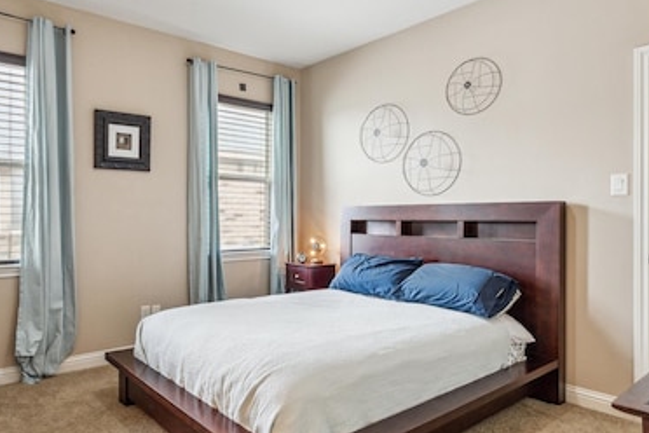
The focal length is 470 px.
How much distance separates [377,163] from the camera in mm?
4320

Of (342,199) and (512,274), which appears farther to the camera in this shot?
(342,199)

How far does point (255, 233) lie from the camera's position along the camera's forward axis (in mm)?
4666

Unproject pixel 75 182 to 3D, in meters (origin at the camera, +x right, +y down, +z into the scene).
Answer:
(-1.89, -0.26, 3.36)

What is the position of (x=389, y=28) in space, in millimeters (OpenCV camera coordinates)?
(508, -1557, 4129)

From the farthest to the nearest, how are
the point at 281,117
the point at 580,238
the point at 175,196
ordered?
the point at 281,117 > the point at 175,196 > the point at 580,238

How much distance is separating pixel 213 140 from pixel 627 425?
3.48 m

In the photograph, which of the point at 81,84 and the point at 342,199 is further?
the point at 342,199

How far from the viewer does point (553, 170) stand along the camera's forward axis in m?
3.32

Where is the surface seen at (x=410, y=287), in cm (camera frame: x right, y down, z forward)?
(56, 49, 336)

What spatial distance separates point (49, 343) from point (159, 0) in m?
2.61

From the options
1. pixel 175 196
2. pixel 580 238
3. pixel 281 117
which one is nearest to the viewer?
pixel 580 238

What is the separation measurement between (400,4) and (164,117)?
2.04m

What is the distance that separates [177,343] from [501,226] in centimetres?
236

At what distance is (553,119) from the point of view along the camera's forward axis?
333cm

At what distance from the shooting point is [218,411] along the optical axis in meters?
2.05

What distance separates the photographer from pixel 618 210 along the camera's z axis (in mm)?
3065

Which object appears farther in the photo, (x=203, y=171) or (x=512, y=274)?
(x=203, y=171)

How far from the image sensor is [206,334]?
235 centimetres

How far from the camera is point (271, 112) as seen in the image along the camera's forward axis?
4.77m

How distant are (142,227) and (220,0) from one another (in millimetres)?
1851

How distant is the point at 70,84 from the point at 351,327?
2645mm

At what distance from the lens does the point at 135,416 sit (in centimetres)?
259
